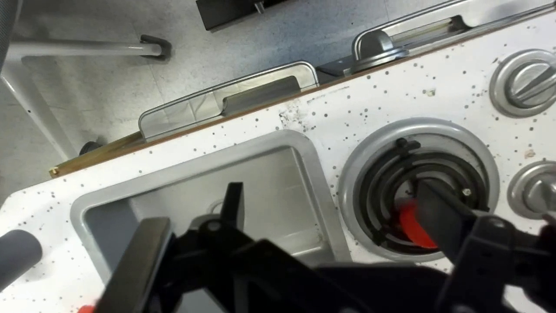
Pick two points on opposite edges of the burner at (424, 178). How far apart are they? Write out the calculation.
Real size ≈ 13.4 cm
Opposite edges: (357, 240), (472, 134)
Size in pixels = √((472 - 357)² + (240 - 134)²) = 156 px
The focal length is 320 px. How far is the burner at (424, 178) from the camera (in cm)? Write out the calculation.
Distance = focal length × real size / size in pixels = 320 × 13.4 / 156 = 27.5 cm
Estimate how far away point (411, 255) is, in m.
0.29
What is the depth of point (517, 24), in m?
0.25
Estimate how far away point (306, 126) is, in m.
0.28
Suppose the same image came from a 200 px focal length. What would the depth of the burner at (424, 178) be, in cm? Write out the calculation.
Distance = focal length × real size / size in pixels = 200 × 13.4 / 156 = 17.2 cm
